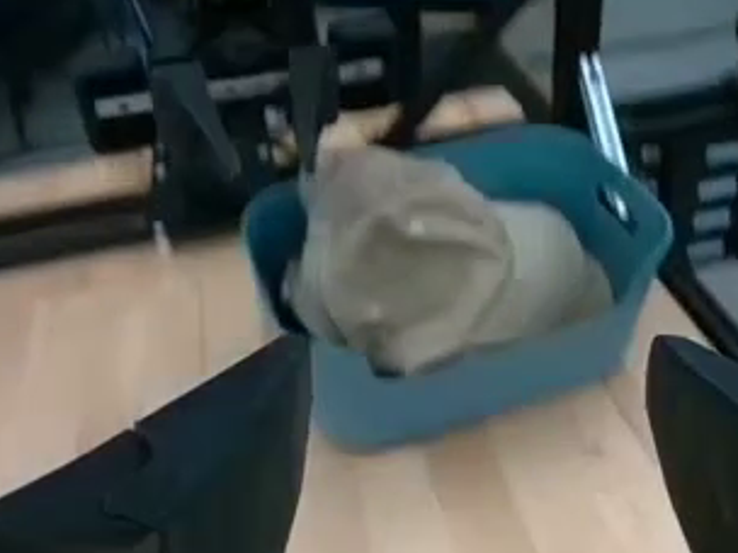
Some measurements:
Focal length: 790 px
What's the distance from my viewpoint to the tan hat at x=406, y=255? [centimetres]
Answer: 52.7 centimetres
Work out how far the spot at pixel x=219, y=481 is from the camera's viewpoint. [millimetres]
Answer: 71 millimetres
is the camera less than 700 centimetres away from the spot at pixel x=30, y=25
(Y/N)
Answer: Y
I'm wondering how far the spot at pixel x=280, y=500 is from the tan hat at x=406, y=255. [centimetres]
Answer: 43.9 centimetres
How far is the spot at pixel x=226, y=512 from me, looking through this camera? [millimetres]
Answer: 73 millimetres
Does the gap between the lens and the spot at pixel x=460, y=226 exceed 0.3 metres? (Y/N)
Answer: Y
